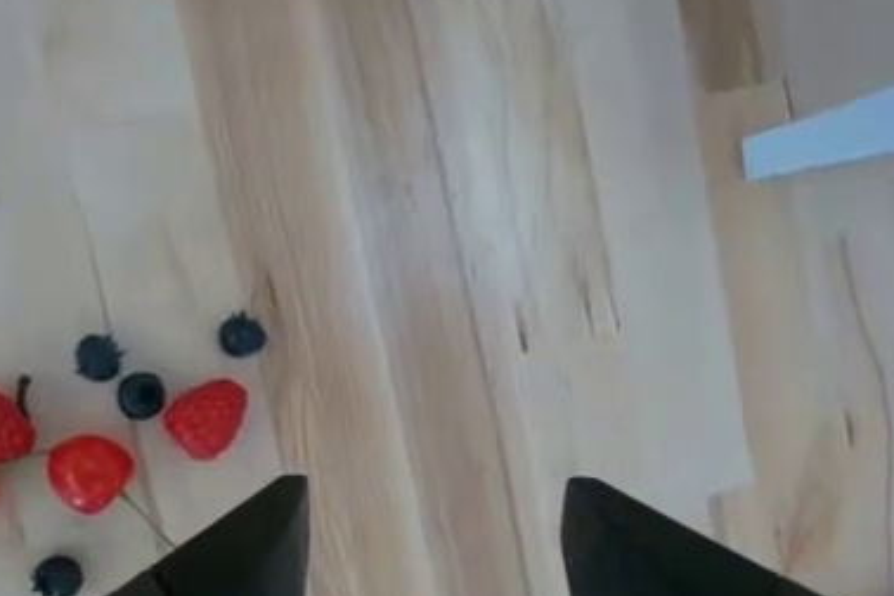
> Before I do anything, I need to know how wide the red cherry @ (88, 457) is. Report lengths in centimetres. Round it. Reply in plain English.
2 cm wide.
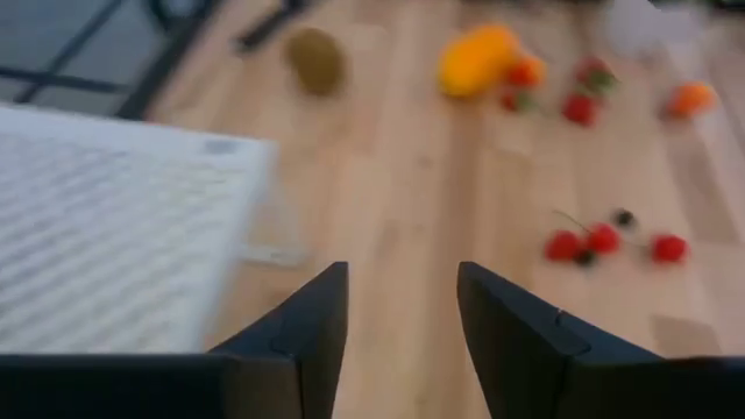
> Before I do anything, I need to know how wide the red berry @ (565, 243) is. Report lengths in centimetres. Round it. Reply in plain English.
3 cm wide.
